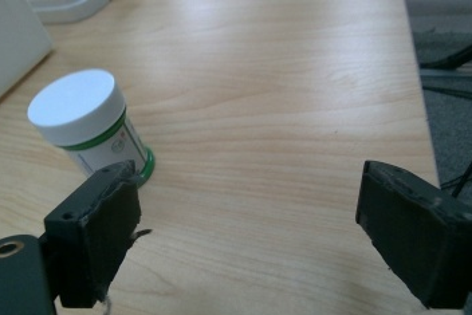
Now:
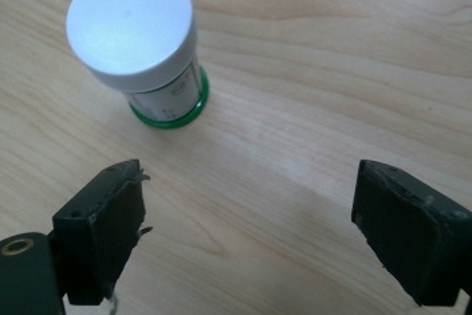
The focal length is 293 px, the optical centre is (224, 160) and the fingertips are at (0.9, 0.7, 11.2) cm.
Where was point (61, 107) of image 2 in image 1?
[30, 202]
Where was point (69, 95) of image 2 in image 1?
[40, 192]
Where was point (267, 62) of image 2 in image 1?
[200, 133]
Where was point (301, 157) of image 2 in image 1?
[238, 190]
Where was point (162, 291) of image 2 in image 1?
out of view
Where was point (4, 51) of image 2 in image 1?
out of view
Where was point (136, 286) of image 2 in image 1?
out of view
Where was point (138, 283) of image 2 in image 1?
out of view
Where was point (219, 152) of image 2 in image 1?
[165, 203]
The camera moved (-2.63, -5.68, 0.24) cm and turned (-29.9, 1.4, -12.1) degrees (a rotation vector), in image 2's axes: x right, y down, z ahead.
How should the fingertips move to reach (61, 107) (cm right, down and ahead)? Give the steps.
In image 1: (30, 202)
Lens distortion: small
With the camera's turn undone = (30, 202) rotated by (29.9, -1.4, 12.1) degrees = (10, -7)
Disparity in y = -7 − 107 = -114 px
Pixels from centre = -7 − 160 = -167 px
Depth = (focal length × move down − pixels from centre × move ahead) ÷ disparity = (293 × (-5.68) − (-167) × 0.24) ÷ (-114) = (-1664.24 − (-40.08)) ÷ (-114) = -1624.16 ÷ (-114) = 14.2 cm
Right of the camera = (x − centre x) × depth ÷ focal length = (61 − 224) × 14.2 ÷ 293 = -7.9 cm
Down from the camera = (y − centre y) × depth ÷ focal length = (107 − 160) × 14.2 ÷ 293 = -2.6 cm
From the fingertips = (right, down, depth) − fingertips = (-7.9, -2.6, 14.2) − (0.9, 0.7, 11.2) = (-8.8, -3.3, 3.0) cm
Would closing now pinch that exact spot? no
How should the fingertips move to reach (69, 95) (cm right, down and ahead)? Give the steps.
In image 1: (40, 192)
Lens distortion: small
With the camera's turn undone = (40, 192) rotated by (29.9, -1.4, 12.1) degrees = (20, -17)
Disparity in y = -17 − 95 = -112 px
Pixels from centre = -17 − 160 = -177 px
Depth = (focal length × move down − pixels from centre × move ahead) ÷ disparity = (293 × (-5.68) − (-177) × 0.24) ÷ (-112) = (-1664.24 − (-42.48)) ÷ (-112) = -1621.76 ÷ (-112) = 14.5 cm
Right of the camera = (x − centre x) × depth ÷ focal length = (69 − 224) × 14.5 ÷ 293 = -7.7 cm
Down from the camera = (y − centre y) × depth ÷ focal length = (95 − 160) × 14.5 ÷ 293 = -3.2 cm
From the fingertips = (right, down, depth) − fingertips = (-7.7, -3.2, 14.5) − (0.9, 0.7, 11.2) = (-8.6, -3.9, 3.3) cm
Would closing now pinch that exact spot? no
